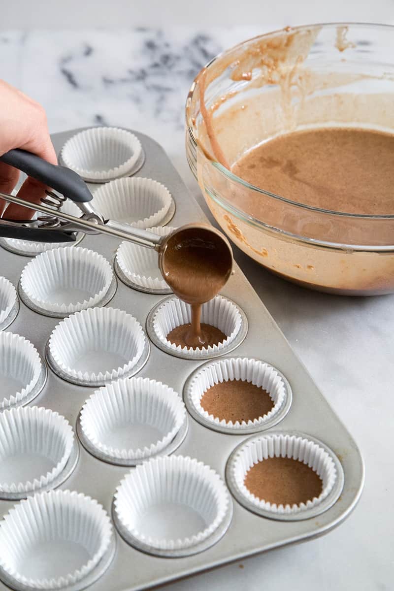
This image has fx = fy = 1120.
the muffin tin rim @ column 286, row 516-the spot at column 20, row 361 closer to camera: muffin tin rim @ column 286, row 516
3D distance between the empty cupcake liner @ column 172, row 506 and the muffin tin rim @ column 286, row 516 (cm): 7.9
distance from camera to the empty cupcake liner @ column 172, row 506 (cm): 70.3
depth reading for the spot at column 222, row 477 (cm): 68.9
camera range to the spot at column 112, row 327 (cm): 79.2
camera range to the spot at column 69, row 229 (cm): 75.9
